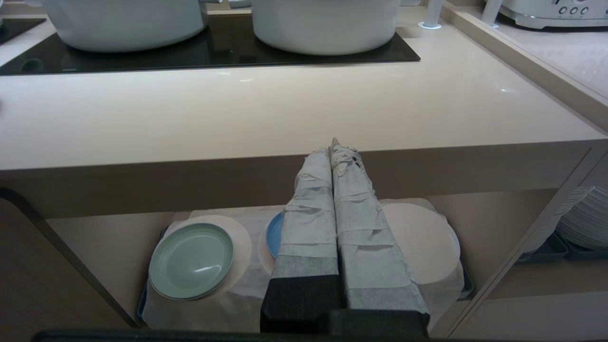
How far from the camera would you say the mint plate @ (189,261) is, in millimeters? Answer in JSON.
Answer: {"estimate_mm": 718}
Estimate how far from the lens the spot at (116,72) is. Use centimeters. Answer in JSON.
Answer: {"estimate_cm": 55.0}
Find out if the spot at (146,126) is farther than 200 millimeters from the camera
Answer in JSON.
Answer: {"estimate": true}
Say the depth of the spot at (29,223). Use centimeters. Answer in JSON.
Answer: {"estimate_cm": 41.0}
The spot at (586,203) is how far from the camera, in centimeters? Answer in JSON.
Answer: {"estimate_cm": 76.3}
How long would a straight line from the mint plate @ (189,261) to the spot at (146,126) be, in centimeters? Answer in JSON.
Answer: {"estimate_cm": 40.9}
